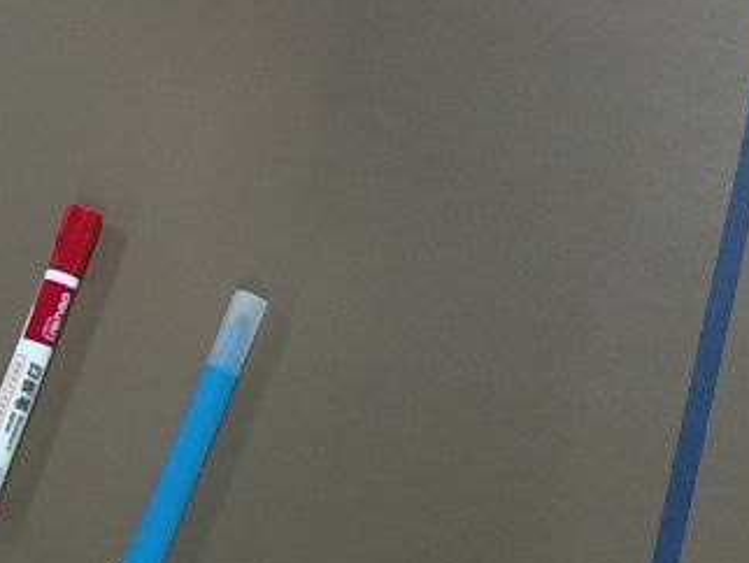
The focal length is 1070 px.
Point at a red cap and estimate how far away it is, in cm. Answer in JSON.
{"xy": [77, 236], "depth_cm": 48.1}
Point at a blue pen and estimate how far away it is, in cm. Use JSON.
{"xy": [145, 559], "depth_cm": 44.2}
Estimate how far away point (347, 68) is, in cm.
49.3
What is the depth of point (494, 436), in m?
0.444
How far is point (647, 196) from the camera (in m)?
0.459
